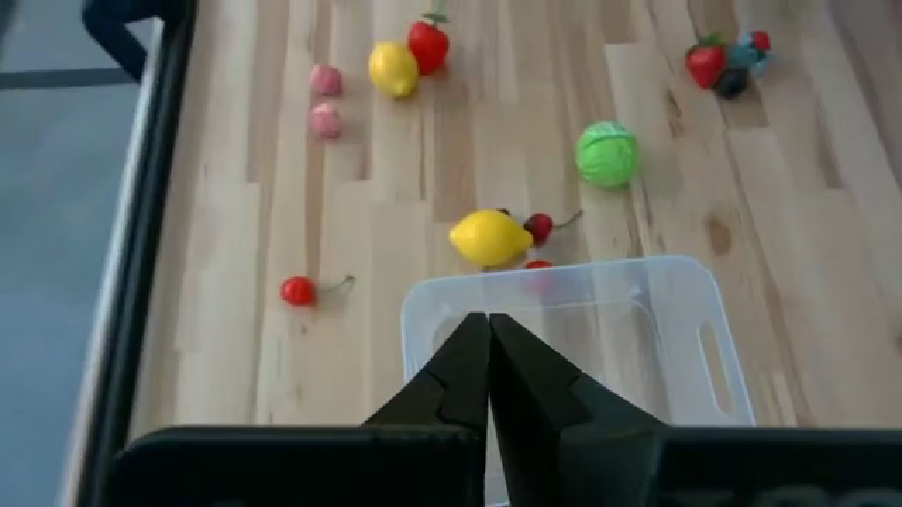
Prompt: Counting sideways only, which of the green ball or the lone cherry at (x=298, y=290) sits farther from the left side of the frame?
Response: the green ball

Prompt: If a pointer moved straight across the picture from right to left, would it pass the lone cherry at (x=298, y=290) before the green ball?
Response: no

